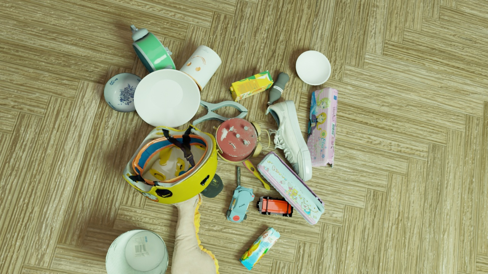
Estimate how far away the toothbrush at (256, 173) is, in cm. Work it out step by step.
Edge pixels: (245, 160), (268, 190)
Real size across the line of sight ≈ 10.8 cm
Apparent size = sqrt((268 - 245)^2 + (190 - 160)^2) = 38 px
Focal length ≈ 350 px
Distance = focal length * real size / apparent size = 350 * 10.8 / 38 = 99.5 cm
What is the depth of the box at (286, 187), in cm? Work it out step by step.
Edge pixels: (263, 158), (320, 217)
Real size across the line of sight ≈ 22.2 cm
Apparent size = sqrt((320 - 263)^2 + (217 - 158)^2) = 82 px
Distance = focal length * real size / apparent size = 350 * 22.2 / 82 = 94.8 cm
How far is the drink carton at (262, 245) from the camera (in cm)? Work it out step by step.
Edge pixels: (275, 230), (243, 265)
Real size across the line of sight ≈ 12.9 cm
Apparent size = sqrt((275 - 243)^2 + (265 - 230)^2) = 47 px
Distance = focal length * real size / apparent size = 350 * 12.9 / 47 = 96.1 cm
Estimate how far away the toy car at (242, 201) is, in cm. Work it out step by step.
Edge pixels: (246, 187), (234, 222)
Real size across the line of sight ≈ 9.8 cm
Apparent size = sqrt((246 - 234)^2 + (222 - 187)^2) = 37 px
Distance = focal length * real size / apparent size = 350 * 9.8 / 37 = 92.7 cm
